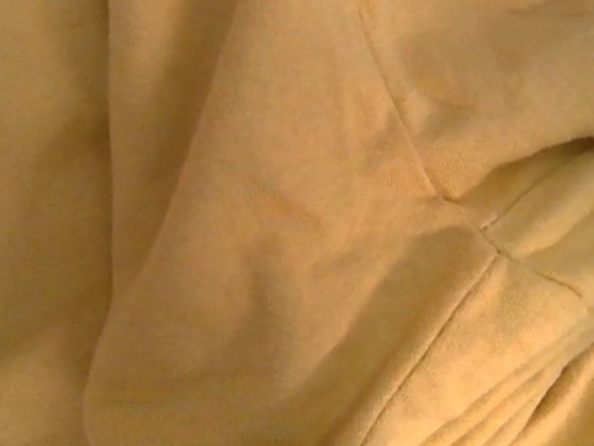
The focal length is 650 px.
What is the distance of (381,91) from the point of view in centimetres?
12.2

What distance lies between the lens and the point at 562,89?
0.442 ft

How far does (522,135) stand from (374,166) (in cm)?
3.3

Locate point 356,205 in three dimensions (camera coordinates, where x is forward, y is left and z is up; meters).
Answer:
(0.120, -0.011, 0.003)

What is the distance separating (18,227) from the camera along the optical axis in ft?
0.40

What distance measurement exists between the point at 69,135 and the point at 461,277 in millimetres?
80

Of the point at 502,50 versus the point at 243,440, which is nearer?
the point at 243,440

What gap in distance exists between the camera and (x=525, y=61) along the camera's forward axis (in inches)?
5.30

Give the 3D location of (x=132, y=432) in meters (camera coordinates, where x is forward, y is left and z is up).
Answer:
(0.111, 0.029, -0.037)

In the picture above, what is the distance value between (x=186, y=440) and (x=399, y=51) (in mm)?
83

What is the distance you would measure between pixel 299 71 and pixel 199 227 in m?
0.03

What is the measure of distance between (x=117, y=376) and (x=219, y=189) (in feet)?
0.12

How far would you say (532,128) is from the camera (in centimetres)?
13.2

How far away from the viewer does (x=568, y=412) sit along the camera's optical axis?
164mm

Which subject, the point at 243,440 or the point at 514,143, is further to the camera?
the point at 514,143

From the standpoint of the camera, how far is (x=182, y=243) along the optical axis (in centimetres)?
11.1

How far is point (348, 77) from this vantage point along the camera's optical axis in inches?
4.68

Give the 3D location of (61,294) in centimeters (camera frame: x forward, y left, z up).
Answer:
(12.5, 4.6, -1.4)

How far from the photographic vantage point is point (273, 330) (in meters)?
0.11

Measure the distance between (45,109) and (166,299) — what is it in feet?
0.15
